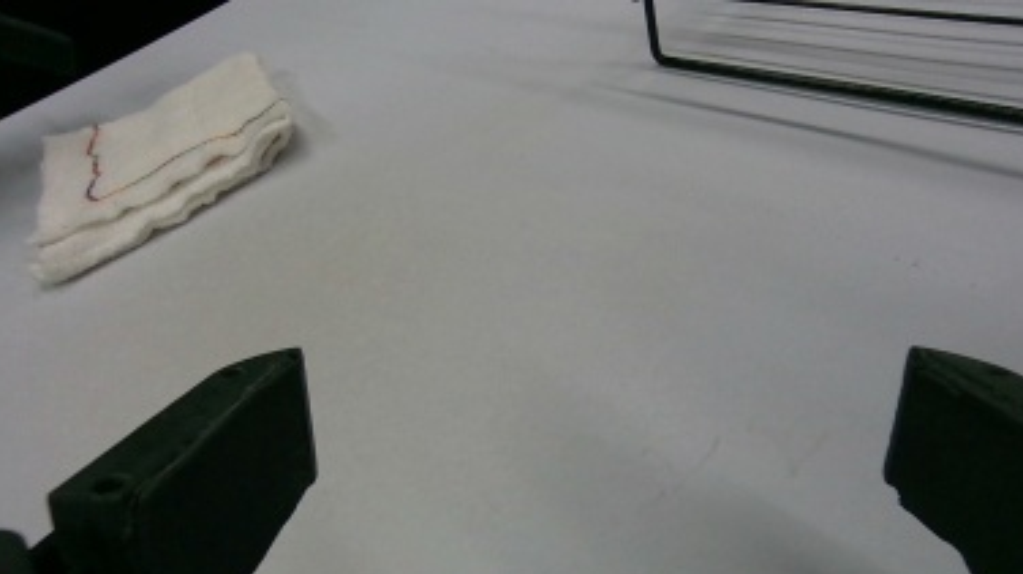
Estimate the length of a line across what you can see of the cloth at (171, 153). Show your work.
Physical span ≈ 13.8 cm
Endpoints: (40, 216), (286, 100)
Span in the image = sqrt((286 - 40)^2 + (216 - 100)^2) = 272 px
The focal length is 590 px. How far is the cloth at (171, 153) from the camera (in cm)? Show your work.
Distance from the camera = focal length * physical span / span in the image = 590 * 13.8 / 272 = 29.9 cm
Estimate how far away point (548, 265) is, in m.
0.204
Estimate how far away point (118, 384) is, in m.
0.220
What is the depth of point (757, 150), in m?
0.216
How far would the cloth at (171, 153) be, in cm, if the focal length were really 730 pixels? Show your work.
Distance from the camera = focal length * physical span / span in the image = 730 * 13.8 / 272 = 37.0 cm
